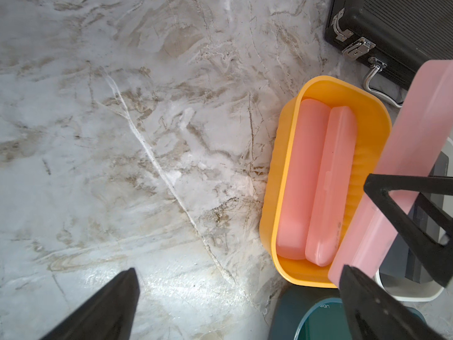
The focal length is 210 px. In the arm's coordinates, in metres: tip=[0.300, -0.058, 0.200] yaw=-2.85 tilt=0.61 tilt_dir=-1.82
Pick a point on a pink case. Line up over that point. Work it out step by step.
Pink case: at (328, 203)
Where the gripper would land: (190, 209)
Offset right in the picture ≈ 0.181 m
Offset up in the picture ≈ 0.004 m
Picture right, in the arm's axes = (cos(yaw), sin(yaw)) = (cos(-2.85), sin(-2.85)) = (-0.958, -0.287)
Picture up, in the arm's axes = (-sin(yaw), cos(yaw)) = (0.287, -0.958)
Move = offset right × picture right + offset up × picture up = 0.181 × (-0.958, -0.287) + 0.004 × (0.287, -0.958) = (-0.172, -0.056) m
Goal = tip + move = (0.300, -0.058) + (-0.172, -0.056) = (0.128, -0.114) m
Length of the move = √((-0.172)² + (-0.056)²) = 0.181 m
Already lined up (within 0.02 m)? 0.181 ≥ 0.02, so no
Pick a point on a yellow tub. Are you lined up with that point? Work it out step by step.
Yellow tub: at (326, 89)
Where the gripper would land: (190, 209)
Offset right in the picture ≈ 0.175 m
Offset up in the picture ≈ 0.148 m
Picture right, in the arm's axes = (cos(yaw), sin(yaw)) = (cos(-2.85), sin(-2.85)) = (-0.958, -0.287)
Picture up, in the arm's axes = (-sin(yaw), cos(yaw)) = (0.287, -0.958)
Move = offset right × picture right + offset up × picture up = 0.175 × (-0.958, -0.287) + 0.148 × (0.287, -0.958) = (-0.125, -0.192) m
Goal = tip + move = (0.300, -0.058) + (-0.125, -0.192) = (0.175, -0.250) m
Length of the move = √((-0.125)² + (-0.192)²) = 0.229 m
Lined up (within 0.02 m)? 0.229 ≥ 0.02, so no
